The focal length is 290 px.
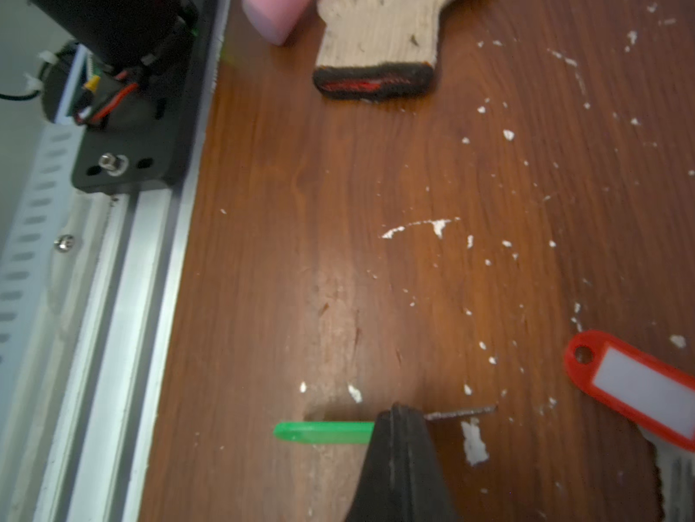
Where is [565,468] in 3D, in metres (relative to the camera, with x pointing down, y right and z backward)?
(0.068, 0.077, -0.094)

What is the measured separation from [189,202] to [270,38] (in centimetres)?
10.7

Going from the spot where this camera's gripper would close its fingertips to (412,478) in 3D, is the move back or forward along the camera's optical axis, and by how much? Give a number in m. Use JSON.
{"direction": "back", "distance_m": 0.030}

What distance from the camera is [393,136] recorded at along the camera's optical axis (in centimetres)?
15.1

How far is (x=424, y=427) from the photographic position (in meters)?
0.08

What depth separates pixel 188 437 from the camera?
0.460 feet

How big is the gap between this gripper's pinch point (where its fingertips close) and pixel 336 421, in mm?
34

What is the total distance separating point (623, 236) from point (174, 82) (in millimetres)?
254

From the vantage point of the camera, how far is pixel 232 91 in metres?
0.19

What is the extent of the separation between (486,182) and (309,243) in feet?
0.29

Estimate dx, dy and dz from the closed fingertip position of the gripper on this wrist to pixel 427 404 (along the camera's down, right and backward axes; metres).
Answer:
(0.002, 0.019, -0.019)

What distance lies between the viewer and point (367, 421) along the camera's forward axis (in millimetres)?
118

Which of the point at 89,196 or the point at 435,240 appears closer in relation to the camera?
the point at 435,240

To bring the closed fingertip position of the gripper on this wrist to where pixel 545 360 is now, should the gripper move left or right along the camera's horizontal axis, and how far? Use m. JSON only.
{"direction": "right", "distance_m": 0.064}

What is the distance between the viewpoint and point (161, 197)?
18.8 cm

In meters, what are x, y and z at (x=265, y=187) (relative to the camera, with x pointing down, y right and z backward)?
(-0.037, -0.043, -0.166)

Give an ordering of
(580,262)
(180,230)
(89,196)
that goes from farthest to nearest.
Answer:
1. (89,196)
2. (180,230)
3. (580,262)

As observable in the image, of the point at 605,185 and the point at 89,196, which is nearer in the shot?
the point at 605,185

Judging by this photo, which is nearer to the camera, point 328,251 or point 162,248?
point 328,251

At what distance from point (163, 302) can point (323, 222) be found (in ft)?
0.31

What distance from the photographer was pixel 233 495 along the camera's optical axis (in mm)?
127

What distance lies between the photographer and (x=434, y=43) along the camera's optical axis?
147mm

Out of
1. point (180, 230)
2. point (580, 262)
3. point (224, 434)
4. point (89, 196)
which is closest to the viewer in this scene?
point (580, 262)

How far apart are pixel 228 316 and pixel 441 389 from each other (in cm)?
10.5

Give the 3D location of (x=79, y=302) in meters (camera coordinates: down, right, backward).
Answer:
(0.021, -0.145, -0.182)

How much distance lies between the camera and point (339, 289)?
0.14 meters

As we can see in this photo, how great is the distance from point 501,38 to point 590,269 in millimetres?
123
